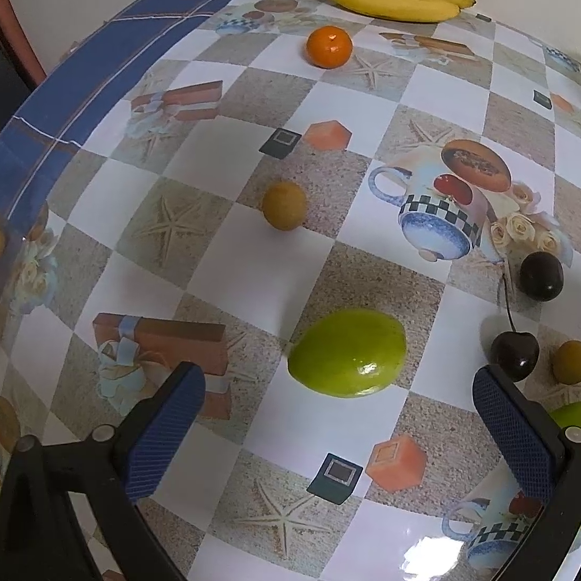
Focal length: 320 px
Q: Once the picture is rotated 180 degrees, which would have the larger top-origin y pixel value, the small orange at pixel (329, 44) or the green fruit at pixel (352, 353)? Return JSON.
A: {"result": "the small orange"}
Q: Taking image rows numbered from the top, is the row of the small orange at pixel (329, 44) minus the row of the green fruit at pixel (352, 353) positive or negative? Return JSON.
A: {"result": "negative"}
Q: At a constant speed, which of the green fruit at pixel (352, 353) or the small orange at pixel (329, 44) would the camera reach sooner if heading straight for it? Return JSON.
A: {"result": "the green fruit"}
